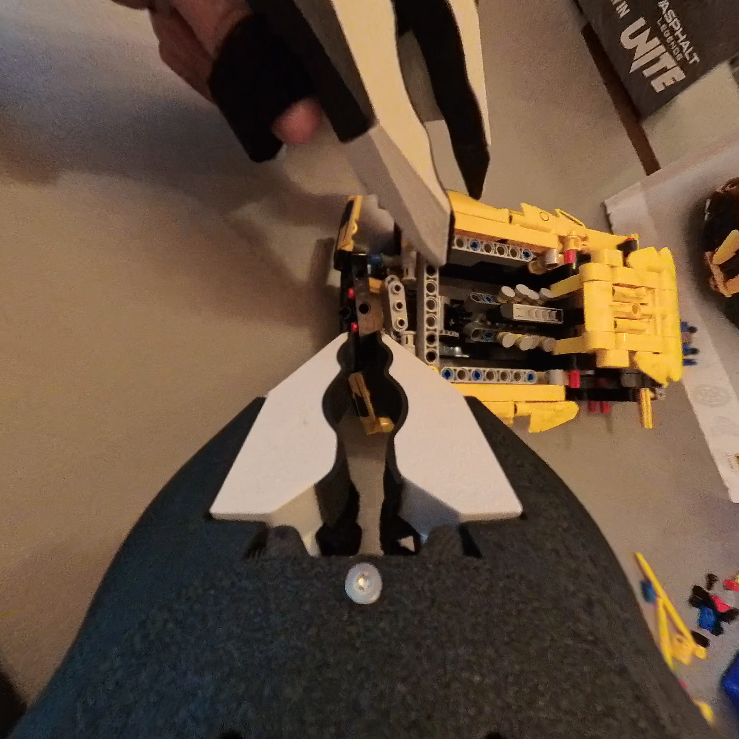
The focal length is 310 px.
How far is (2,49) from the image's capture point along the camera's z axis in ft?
0.475

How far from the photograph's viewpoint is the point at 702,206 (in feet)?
0.654

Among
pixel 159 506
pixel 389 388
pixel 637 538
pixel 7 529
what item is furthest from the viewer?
pixel 637 538

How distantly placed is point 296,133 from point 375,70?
34 millimetres

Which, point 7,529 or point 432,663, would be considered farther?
point 7,529

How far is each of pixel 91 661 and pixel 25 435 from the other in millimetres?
146

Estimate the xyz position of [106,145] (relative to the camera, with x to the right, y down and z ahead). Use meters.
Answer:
(-0.130, -0.111, 0.154)

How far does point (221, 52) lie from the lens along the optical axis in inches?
3.70

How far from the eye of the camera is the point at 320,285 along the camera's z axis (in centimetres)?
17.8

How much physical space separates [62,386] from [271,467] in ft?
0.450

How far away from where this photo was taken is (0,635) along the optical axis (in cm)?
13.0

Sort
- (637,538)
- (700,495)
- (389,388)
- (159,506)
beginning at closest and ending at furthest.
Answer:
1. (159,506)
2. (389,388)
3. (637,538)
4. (700,495)

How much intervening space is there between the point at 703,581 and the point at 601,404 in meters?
0.173

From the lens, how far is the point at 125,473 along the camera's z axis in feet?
0.479

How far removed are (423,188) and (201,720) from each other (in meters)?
0.133

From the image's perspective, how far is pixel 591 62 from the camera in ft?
0.831

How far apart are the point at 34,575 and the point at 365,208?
0.241 m

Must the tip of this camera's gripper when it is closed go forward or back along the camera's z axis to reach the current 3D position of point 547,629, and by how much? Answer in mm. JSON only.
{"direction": "back", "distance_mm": 108}

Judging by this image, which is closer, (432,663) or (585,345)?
(432,663)

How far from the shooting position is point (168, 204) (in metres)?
0.160

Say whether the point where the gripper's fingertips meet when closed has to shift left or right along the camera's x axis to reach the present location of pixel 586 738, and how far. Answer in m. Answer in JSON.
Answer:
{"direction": "right", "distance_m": 0.026}

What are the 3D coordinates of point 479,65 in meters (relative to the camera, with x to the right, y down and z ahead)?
(0.044, -0.120, 0.123)

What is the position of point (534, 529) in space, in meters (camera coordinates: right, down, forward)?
(0.032, 0.031, 0.061)

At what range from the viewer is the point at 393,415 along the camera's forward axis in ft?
0.351

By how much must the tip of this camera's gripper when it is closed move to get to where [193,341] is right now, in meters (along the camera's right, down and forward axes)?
(-0.089, 0.001, 0.006)

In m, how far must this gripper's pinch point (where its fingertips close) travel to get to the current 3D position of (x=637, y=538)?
0.253

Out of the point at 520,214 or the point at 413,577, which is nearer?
the point at 413,577
